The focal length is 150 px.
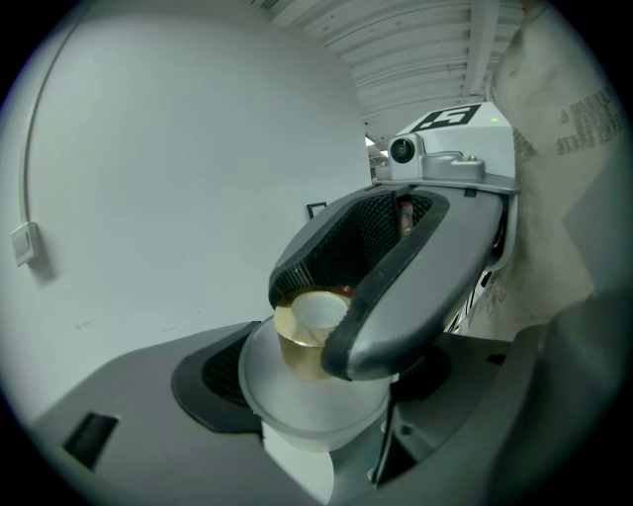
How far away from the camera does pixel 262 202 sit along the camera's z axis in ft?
1.76

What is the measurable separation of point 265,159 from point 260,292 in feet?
1.74

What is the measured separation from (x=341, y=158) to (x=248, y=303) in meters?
1.00

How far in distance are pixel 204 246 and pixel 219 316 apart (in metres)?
0.25

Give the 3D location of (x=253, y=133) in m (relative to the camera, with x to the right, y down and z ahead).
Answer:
(-0.239, -0.449, 0.455)

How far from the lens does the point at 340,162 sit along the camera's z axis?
0.90 meters

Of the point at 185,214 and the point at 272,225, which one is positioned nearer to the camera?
the point at 185,214

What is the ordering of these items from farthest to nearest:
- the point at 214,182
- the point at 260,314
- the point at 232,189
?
the point at 260,314 > the point at 232,189 > the point at 214,182

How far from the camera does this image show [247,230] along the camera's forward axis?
0.51m

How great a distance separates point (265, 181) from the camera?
0.53 metres

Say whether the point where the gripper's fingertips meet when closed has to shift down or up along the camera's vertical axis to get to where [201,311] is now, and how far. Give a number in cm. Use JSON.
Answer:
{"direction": "down", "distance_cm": 14.6}

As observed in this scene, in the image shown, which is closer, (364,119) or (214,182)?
(214,182)

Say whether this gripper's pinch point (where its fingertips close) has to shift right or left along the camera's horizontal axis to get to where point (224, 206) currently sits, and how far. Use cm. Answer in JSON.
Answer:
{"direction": "left", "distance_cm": 31.2}

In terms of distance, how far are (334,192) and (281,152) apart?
0.42m

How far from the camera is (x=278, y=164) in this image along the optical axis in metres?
0.56

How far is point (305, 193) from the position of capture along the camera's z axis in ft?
2.29

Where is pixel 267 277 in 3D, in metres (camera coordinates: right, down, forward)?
(-0.203, 0.105, 0.594)

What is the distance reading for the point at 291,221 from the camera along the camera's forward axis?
658 millimetres

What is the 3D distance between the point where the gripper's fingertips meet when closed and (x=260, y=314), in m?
0.57

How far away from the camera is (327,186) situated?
82.4cm

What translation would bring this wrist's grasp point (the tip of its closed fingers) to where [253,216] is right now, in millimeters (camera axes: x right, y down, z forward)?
(-240, -183, 409)

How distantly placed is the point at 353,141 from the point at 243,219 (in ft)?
3.50

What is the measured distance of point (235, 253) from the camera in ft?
1.59

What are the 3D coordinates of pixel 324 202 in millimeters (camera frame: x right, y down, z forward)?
(46, -282, 819)

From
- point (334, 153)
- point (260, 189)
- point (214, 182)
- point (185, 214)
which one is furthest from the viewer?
point (334, 153)

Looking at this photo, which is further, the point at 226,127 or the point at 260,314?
the point at 260,314

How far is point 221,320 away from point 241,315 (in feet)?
0.27
